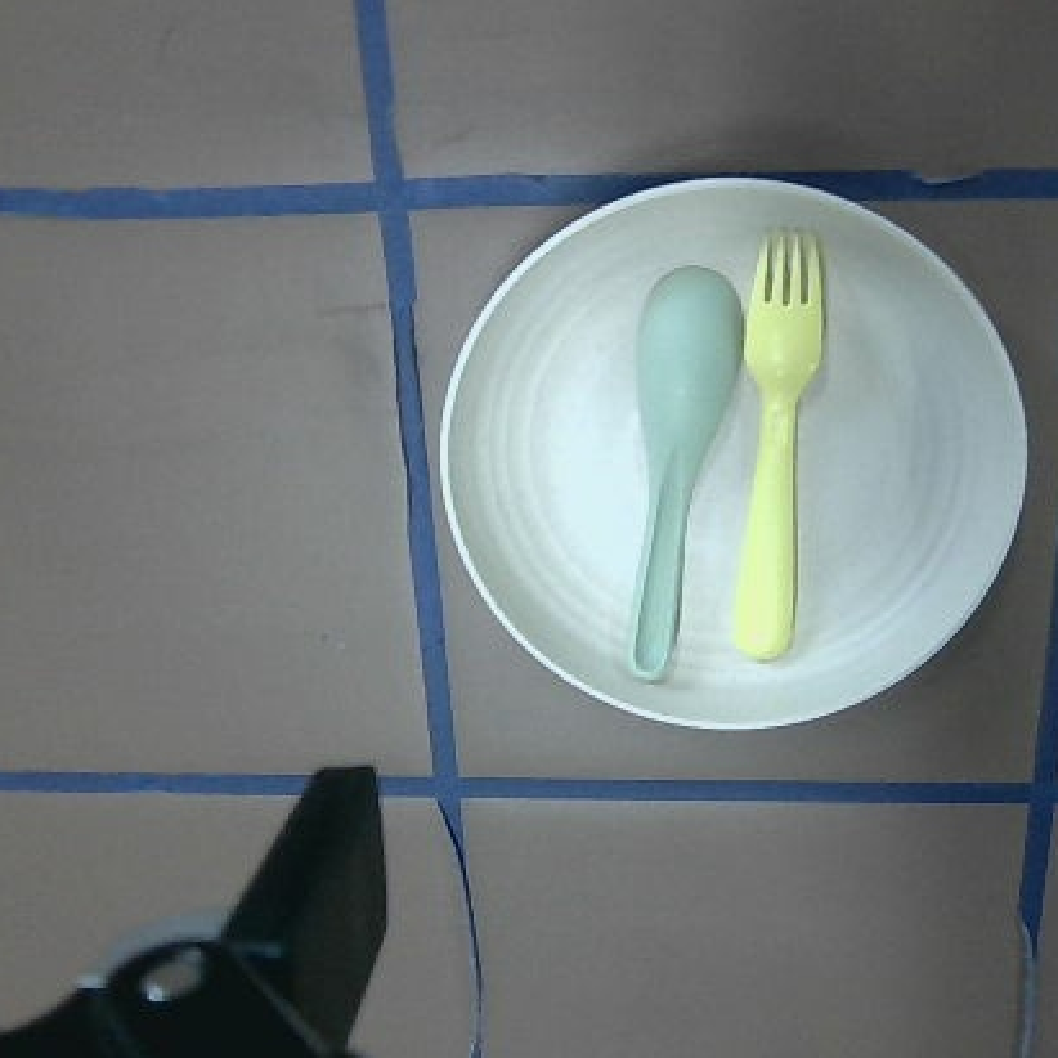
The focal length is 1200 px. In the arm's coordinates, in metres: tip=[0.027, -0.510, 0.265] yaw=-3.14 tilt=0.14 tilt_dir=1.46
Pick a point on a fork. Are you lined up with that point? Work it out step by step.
Fork: pixel (783, 310)
Where the gripper would land: (716, 346)
Gap right in the picture: about 0.022 m
Gap up in the picture: about 0.013 m
Picture right, in the arm's axes = (cos(yaw), sin(yaw)) = (cos(-3.14), sin(-3.14)) = (-1.000, -0.002)
Picture up, in the arm's axes = (-sin(yaw), cos(yaw)) = (0.002, -1.000)
Move = gap right * picture right + gap up * picture up = 0.022 * (-1.000, -0.002) + 0.013 * (0.002, -1.000) = (-0.022, -0.013) m
Target = tip + move = (0.027, -0.510) + (-0.022, -0.013) = (0.005, -0.523) m
Distance to move = sqrt((-0.022)^2 + (-0.013)^2) = 0.026 m
Lined up (within 0.02 m)? 0.026 >= 0.02, so no
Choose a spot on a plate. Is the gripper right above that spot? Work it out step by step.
Plate: pixel (909, 413)
Where the gripper would land: (716, 346)
Gap right in the picture: about 0.069 m
Gap up in the picture: about -0.027 m
Picture right, in the arm's axes = (cos(yaw), sin(yaw)) = (cos(-3.14), sin(-3.14)) = (-1.000, -0.002)
Picture up, in the arm's axes = (-sin(yaw), cos(yaw)) = (0.002, -1.000)
Move = gap right * picture right + gap up * picture up = 0.069 * (-1.000, -0.002) + (-0.027) * (0.002, -1.000) = (-0.069, 0.027) m
Target = tip + move = (0.027, -0.510) + (-0.069, 0.027) = (-0.042, -0.483) m
Distance to move = sqrt((-0.069)^2 + 0.027^2) = 0.074 m
Lined up (within 0.02 m)? 0.074 >= 0.02, so no
